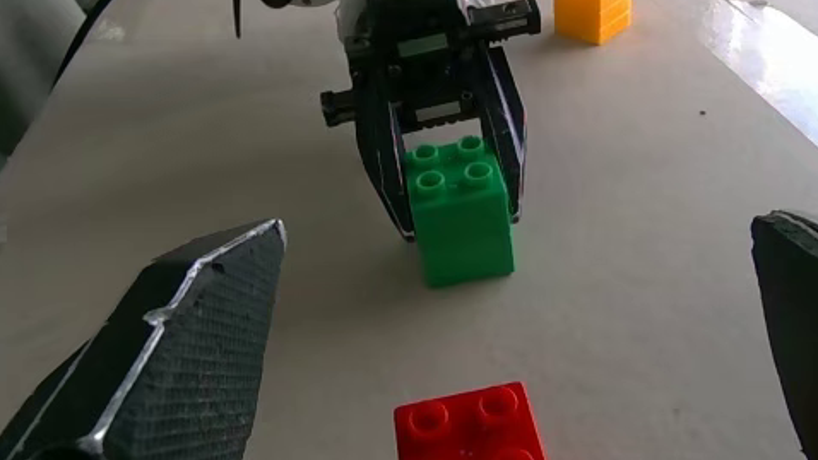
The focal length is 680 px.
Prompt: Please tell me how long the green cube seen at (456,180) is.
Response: 4.7 cm

